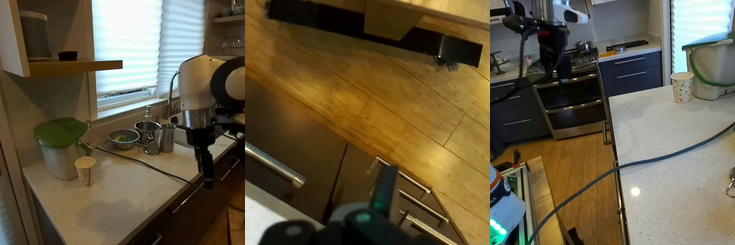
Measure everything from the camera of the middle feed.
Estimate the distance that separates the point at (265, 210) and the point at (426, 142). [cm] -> About 96.1 cm.
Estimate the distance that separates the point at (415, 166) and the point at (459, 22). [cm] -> About 79.0 cm.
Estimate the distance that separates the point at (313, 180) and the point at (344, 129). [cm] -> About 73.4 cm.
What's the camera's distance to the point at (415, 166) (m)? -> About 1.285 m.
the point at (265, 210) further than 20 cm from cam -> Yes.
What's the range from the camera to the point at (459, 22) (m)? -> About 0.553 m.
